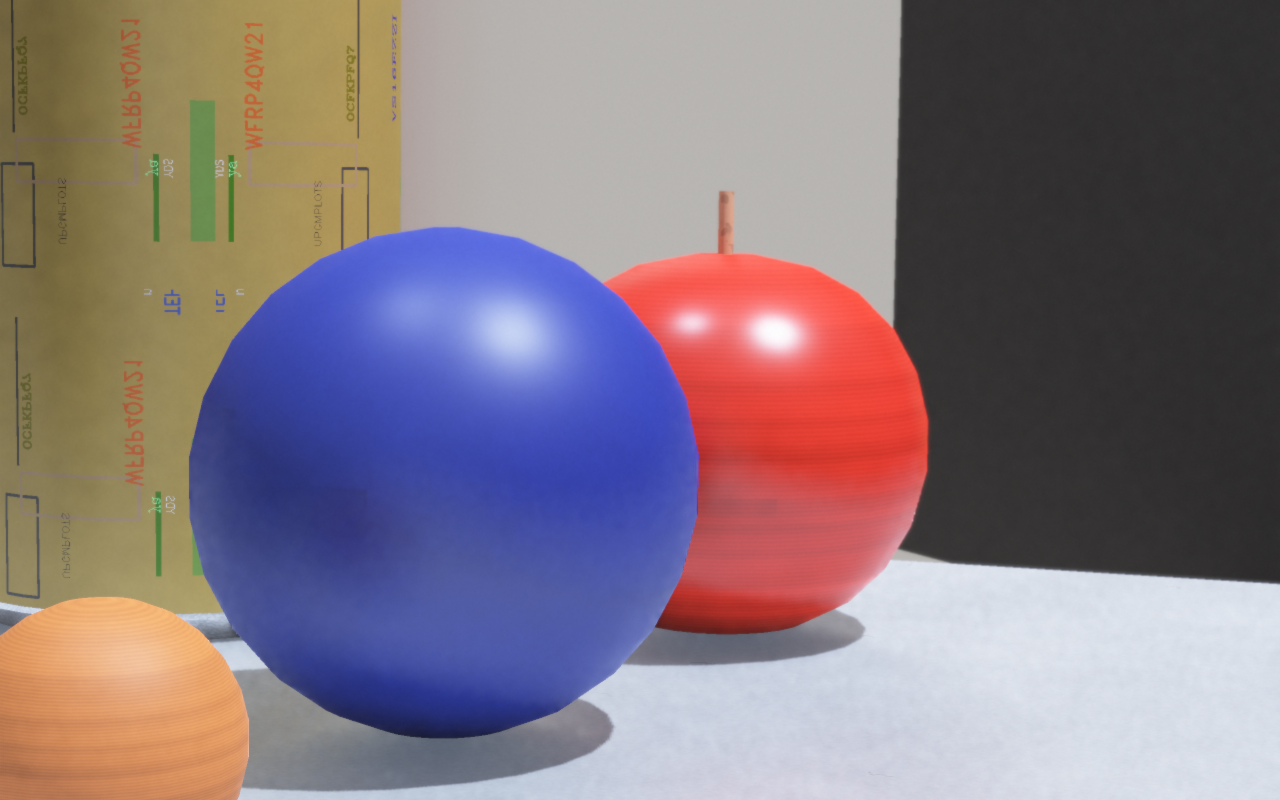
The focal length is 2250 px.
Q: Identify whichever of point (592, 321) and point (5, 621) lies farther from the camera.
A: Point (5, 621).
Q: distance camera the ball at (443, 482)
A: About 26 cm.
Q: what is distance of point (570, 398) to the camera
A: About 27 cm.
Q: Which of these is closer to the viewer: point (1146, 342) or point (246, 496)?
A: Point (246, 496).
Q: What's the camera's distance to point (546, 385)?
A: About 27 cm.
